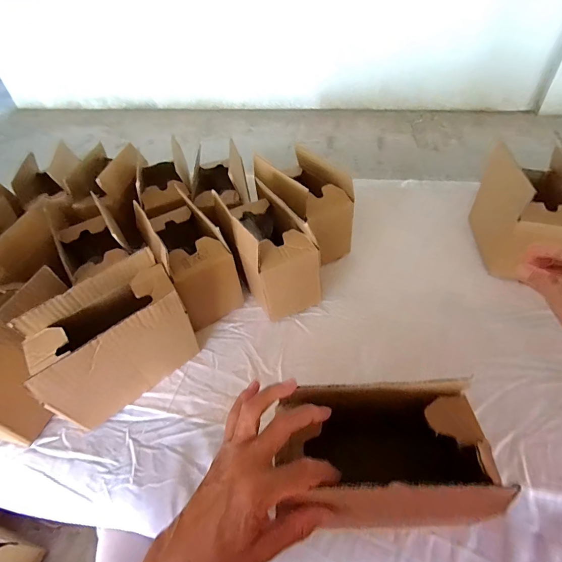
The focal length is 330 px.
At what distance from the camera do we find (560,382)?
0.437 meters

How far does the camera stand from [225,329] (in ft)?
1.825

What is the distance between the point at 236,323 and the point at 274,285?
0.115 meters

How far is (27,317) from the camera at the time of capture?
1.226 ft

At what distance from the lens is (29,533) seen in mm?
885

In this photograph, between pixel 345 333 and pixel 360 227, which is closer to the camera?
pixel 345 333

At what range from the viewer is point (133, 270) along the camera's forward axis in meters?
0.457

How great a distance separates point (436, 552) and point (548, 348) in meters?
0.309

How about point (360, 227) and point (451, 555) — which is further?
point (360, 227)

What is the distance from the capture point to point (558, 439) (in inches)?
15.61

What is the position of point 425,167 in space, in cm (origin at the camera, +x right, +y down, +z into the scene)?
(100.3, -79.2, 231.1)

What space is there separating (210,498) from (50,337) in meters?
0.284

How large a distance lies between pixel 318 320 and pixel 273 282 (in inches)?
4.44

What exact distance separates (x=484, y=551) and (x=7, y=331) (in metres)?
0.575

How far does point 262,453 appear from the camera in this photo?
0.250m

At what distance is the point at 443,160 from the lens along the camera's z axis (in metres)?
2.321

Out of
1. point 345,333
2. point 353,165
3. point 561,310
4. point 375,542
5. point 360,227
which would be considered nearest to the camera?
point 561,310

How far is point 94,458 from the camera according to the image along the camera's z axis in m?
0.429

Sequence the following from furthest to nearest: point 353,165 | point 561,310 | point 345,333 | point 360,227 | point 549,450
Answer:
point 353,165 > point 360,227 > point 345,333 > point 549,450 > point 561,310

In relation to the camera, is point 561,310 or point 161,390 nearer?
point 561,310

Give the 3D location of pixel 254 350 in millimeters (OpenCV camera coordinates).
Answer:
(-42, 110, 524)

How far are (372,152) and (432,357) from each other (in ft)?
8.271

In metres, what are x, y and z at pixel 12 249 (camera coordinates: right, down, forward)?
(-0.416, -0.048, 0.515)
